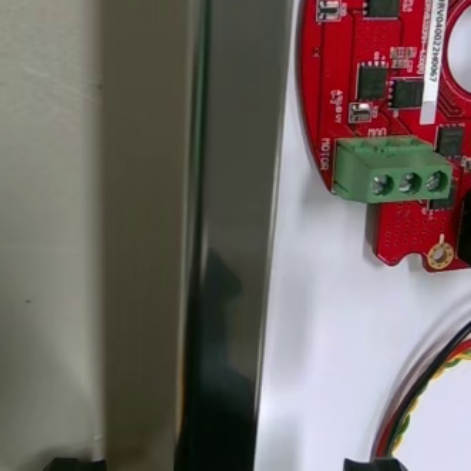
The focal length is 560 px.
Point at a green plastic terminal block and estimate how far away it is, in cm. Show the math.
Position in the image: (367, 170)
Endpoints: (335, 170), (451, 170)
Size in the image = 451 - 335 = 116 px
Physical size: about 2.2 cm
Distance from the camera = focal length * physical size / size in the image = 560 * 2.2 / 116 = 10.6 cm
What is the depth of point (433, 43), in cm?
11.1
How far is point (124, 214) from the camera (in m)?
0.095
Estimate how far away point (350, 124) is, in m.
0.111
